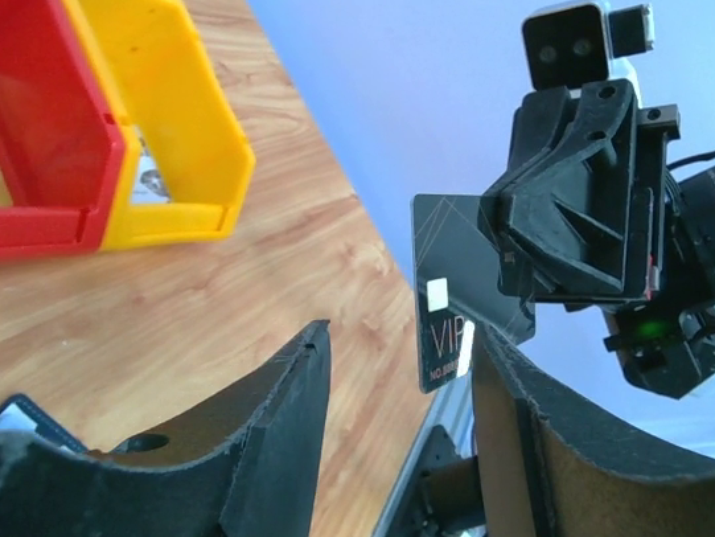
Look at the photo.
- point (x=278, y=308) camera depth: 50.9 centimetres
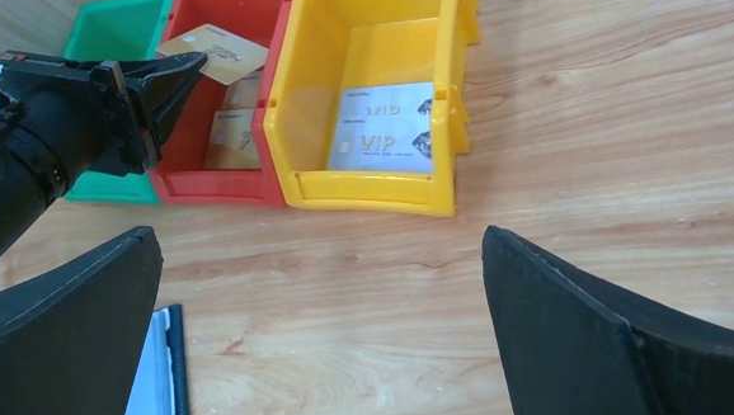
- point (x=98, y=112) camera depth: 31.2 centimetres
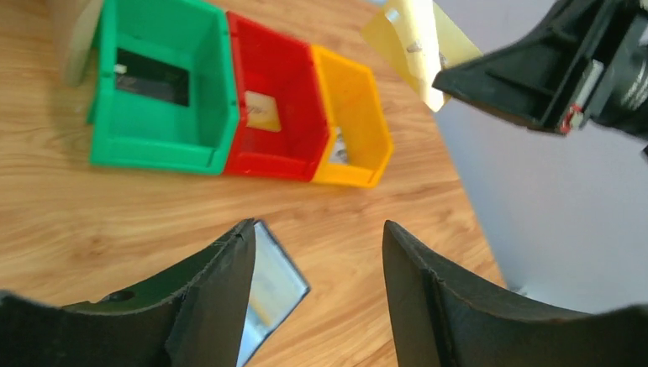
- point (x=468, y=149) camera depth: 81.7 centimetres
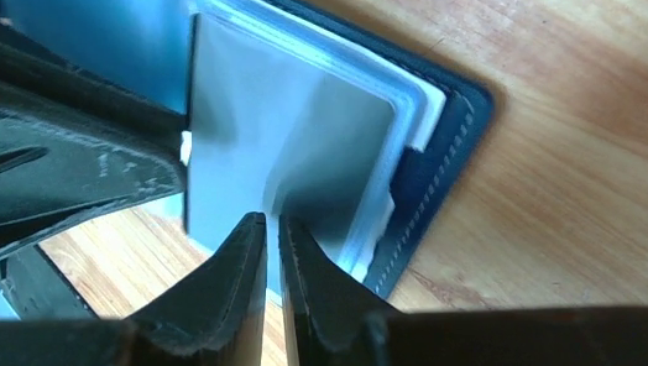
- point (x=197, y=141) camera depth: 15.6 centimetres
